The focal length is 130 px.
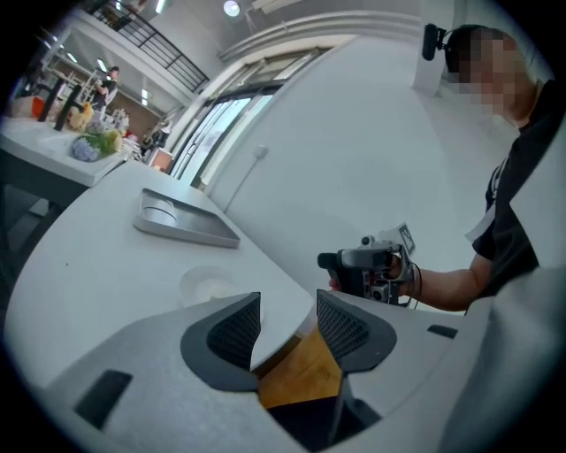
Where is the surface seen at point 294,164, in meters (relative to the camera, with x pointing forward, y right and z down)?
(0.809, 0.059, -0.398)

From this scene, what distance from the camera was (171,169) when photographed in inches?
98.78

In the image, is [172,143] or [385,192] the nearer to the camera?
[385,192]

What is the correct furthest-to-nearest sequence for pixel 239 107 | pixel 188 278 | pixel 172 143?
pixel 172 143 > pixel 239 107 > pixel 188 278

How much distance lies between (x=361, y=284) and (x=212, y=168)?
2.122 m

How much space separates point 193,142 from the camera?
2.288 m

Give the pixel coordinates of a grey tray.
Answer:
(181, 220)

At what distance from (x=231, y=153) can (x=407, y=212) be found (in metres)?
1.335

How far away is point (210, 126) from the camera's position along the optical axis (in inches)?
83.69

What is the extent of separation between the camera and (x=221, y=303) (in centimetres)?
8.0

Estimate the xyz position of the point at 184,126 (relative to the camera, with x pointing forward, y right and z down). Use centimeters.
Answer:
(286.3, -303.1, -296.8)

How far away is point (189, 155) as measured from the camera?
2197mm

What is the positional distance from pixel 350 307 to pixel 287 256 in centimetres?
65.1

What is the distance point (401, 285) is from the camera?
196 millimetres

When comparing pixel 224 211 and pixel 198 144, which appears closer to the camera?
pixel 224 211

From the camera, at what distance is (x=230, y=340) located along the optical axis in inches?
2.60

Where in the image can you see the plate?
(208, 285)

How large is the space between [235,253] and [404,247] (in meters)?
0.451

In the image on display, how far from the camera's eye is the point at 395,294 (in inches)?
7.38
